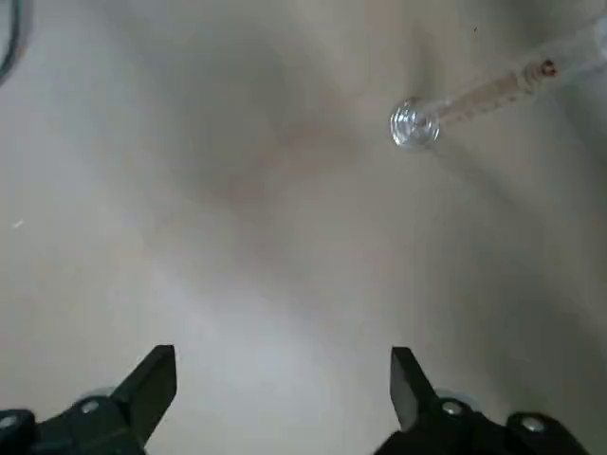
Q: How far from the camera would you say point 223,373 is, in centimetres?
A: 43.2 centimetres
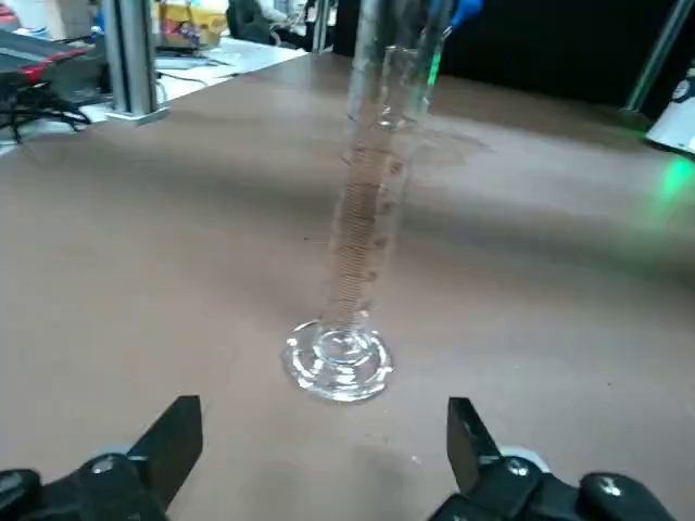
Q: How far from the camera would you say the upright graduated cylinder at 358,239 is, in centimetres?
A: 18.5 centimetres
